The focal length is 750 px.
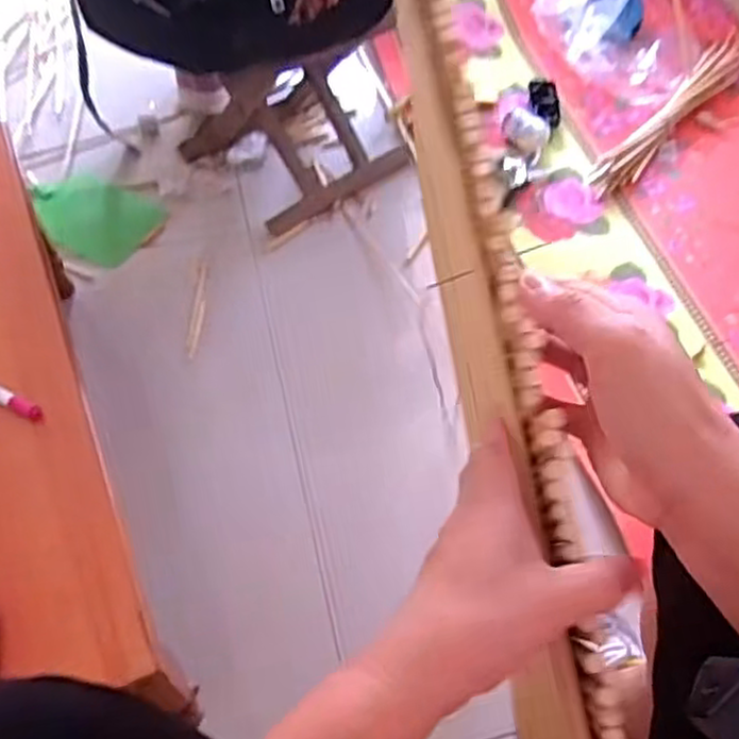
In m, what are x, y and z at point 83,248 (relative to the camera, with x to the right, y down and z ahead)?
(-0.397, -0.161, 1.230)

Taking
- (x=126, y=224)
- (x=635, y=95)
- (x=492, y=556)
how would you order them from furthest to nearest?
(x=635, y=95), (x=126, y=224), (x=492, y=556)

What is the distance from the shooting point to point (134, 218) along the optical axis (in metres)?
1.272

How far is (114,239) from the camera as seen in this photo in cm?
124.3

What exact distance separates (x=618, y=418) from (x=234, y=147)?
116.9 cm

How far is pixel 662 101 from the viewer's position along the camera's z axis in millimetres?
1390

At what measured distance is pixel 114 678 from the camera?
60.7 cm

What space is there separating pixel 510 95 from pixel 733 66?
0.443m

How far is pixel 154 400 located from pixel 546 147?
2.524 feet

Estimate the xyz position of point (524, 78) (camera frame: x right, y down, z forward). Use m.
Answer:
(0.314, -0.543, 1.498)

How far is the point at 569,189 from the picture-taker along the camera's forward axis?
125.6 centimetres

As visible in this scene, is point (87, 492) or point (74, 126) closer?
point (87, 492)

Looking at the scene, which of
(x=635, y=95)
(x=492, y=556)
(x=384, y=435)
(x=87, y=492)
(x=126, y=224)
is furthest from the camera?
(x=635, y=95)

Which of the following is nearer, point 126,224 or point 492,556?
point 492,556

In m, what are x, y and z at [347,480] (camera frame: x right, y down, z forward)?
(-0.020, 0.148, 0.973)

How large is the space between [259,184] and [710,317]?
0.739m

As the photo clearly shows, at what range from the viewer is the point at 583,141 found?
1.304 meters

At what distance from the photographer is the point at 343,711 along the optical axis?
0.857 feet

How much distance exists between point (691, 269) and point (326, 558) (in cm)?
72.1

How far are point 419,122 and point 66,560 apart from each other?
3.085 feet

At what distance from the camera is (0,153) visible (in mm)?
995

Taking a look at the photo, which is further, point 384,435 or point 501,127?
point 501,127

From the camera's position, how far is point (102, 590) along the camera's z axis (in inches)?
25.73
